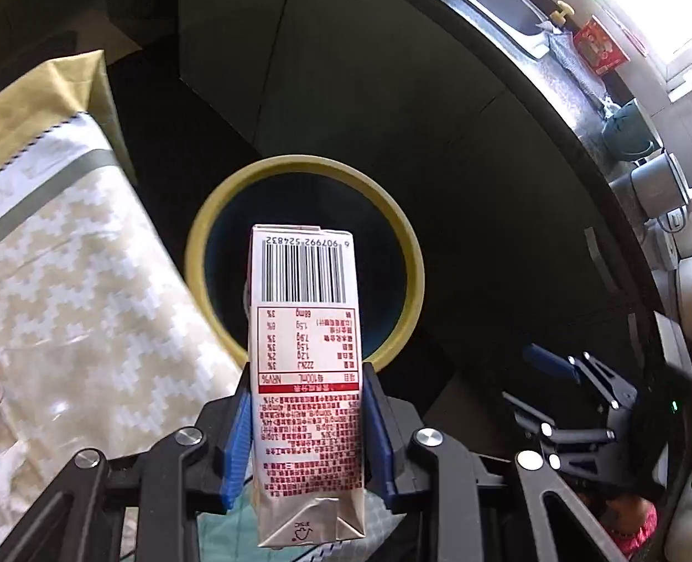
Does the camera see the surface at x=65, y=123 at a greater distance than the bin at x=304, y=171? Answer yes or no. no
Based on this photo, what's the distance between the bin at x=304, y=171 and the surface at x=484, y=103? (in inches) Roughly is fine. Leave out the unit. 12
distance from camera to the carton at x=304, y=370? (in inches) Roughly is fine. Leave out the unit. 4
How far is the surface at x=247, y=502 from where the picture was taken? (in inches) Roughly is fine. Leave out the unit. 8
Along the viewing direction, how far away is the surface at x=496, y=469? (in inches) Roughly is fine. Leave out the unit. 3
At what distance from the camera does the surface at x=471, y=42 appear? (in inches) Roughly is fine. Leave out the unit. 14
